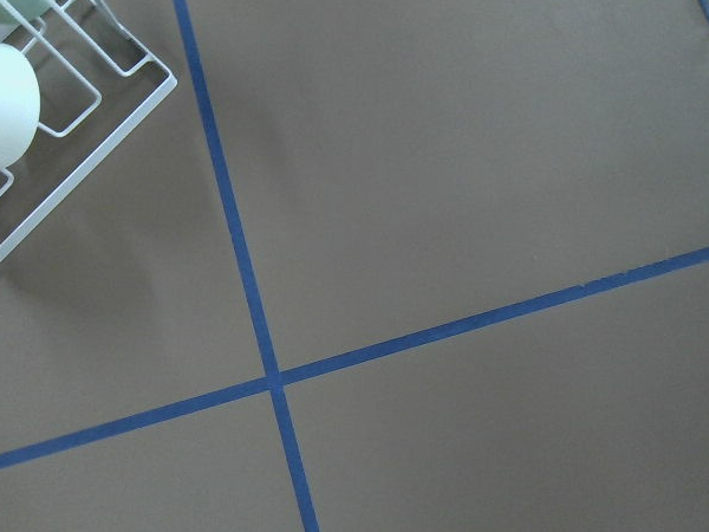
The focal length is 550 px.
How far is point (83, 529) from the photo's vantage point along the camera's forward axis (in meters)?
0.37

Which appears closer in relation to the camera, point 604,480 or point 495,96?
point 604,480

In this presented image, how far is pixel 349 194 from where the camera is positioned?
0.41m

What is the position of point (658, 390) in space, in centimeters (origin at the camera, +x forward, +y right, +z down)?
(38.4, 21.5, 8.8)

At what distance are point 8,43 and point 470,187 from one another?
0.37m

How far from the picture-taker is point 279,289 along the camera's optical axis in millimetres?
396

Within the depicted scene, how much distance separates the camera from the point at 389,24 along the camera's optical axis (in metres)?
0.42

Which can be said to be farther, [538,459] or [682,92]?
[682,92]

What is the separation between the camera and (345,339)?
391mm

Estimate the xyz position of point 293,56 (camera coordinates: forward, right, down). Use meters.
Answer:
(0.422, -0.046, -0.160)

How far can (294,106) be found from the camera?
416 mm

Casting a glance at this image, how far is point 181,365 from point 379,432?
147mm

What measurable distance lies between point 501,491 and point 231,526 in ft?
0.61

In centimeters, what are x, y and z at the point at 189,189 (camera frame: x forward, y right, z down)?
(40.7, -12.1, -5.6)

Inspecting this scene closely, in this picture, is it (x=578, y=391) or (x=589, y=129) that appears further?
(x=589, y=129)

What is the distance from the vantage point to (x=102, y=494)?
377 millimetres

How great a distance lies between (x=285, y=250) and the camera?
400mm

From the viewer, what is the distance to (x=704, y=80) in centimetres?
41.7

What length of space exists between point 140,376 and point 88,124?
7.48 inches

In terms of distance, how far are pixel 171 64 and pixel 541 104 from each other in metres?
0.28

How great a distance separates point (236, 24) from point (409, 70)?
13.7 centimetres
